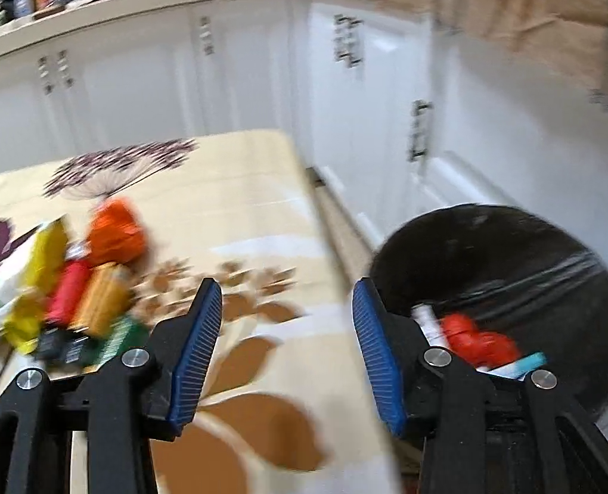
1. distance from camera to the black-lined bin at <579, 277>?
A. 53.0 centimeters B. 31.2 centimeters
B
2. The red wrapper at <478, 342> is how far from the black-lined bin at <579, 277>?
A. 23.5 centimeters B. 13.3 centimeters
B
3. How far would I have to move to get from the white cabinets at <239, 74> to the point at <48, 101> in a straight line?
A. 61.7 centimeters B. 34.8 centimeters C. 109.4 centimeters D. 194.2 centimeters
A
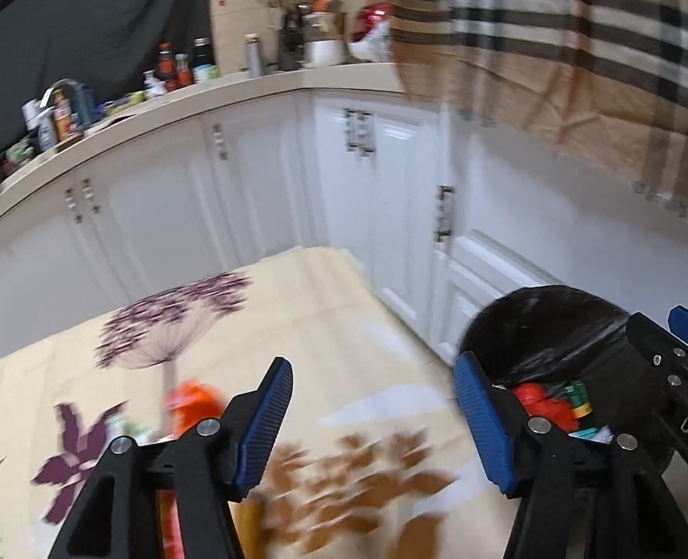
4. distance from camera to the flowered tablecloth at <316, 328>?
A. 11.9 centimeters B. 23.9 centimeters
B
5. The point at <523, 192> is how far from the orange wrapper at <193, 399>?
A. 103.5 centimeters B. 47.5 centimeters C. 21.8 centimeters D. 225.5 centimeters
B
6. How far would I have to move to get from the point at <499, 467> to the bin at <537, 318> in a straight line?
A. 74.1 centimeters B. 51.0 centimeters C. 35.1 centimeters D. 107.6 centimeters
C
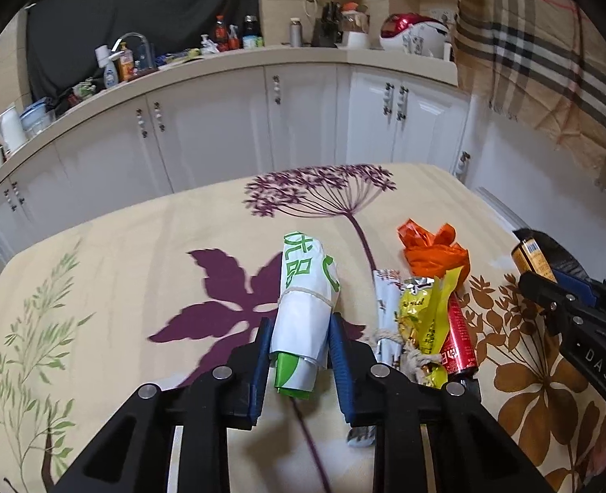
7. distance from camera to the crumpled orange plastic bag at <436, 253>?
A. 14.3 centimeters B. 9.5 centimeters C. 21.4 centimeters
A
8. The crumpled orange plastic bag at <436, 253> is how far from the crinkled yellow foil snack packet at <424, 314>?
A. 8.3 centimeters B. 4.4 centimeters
B
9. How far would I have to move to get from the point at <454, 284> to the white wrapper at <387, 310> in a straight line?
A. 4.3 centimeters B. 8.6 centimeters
A
